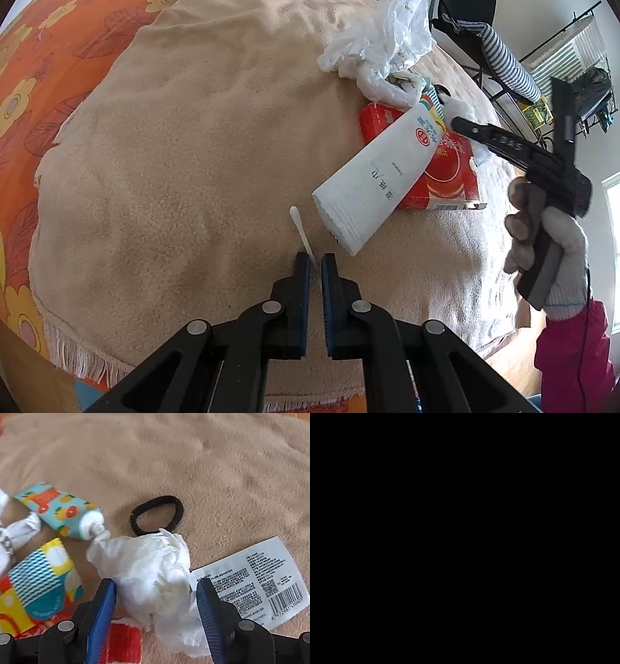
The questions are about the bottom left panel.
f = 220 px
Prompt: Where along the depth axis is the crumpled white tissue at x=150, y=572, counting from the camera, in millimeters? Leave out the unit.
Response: 112

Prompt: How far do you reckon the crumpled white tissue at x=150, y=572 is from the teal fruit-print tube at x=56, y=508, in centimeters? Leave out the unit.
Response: 10.8

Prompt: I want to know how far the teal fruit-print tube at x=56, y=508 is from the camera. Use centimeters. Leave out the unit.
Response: 17.1

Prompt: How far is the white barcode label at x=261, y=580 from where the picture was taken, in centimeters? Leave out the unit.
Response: 13.6

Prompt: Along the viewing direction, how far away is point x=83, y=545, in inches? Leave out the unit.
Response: 6.4

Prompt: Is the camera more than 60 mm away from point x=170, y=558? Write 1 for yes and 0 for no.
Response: 1

